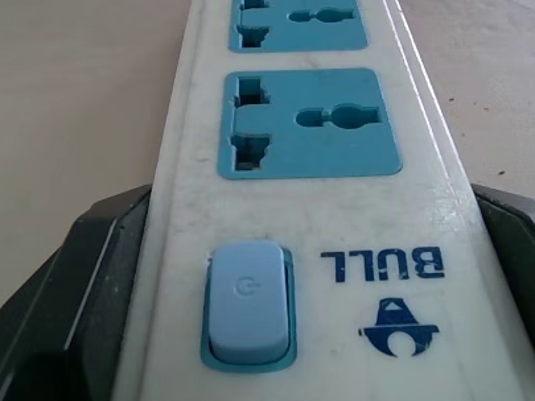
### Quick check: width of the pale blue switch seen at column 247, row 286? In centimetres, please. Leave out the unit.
1.1

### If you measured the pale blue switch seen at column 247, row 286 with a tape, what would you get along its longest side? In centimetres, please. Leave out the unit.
1.8

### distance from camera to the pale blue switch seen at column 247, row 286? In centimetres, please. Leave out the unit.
7.3

